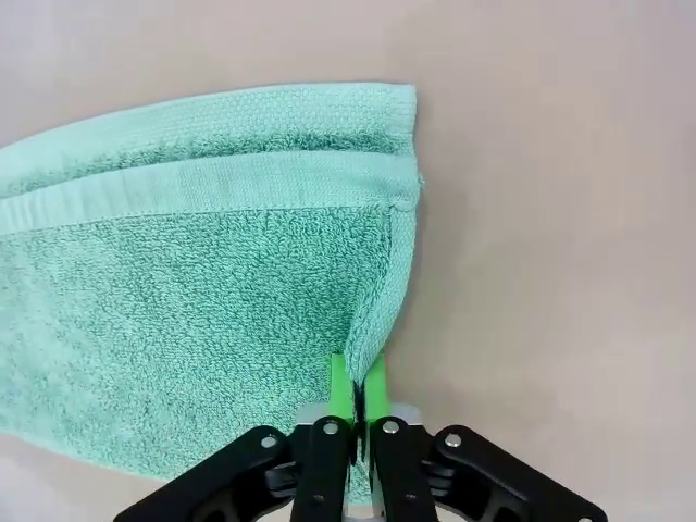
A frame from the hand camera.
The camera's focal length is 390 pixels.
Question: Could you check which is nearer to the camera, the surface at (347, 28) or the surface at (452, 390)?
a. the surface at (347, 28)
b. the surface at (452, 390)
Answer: a

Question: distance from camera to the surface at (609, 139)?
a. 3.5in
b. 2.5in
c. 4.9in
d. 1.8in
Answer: c

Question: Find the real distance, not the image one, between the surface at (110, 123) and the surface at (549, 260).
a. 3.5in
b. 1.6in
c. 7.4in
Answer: c

